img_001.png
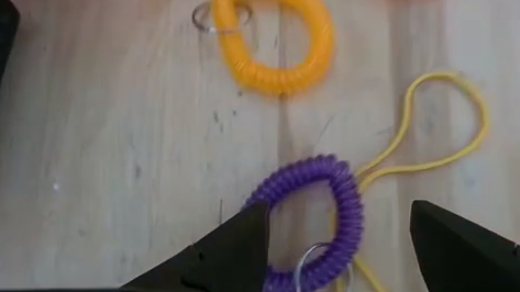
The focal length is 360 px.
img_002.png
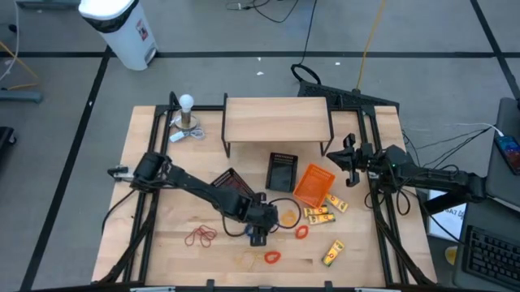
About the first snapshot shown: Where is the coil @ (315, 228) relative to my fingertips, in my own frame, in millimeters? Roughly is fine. left by 7 millimetres, then down by 26 millimetres, then forward by 32 millimetres
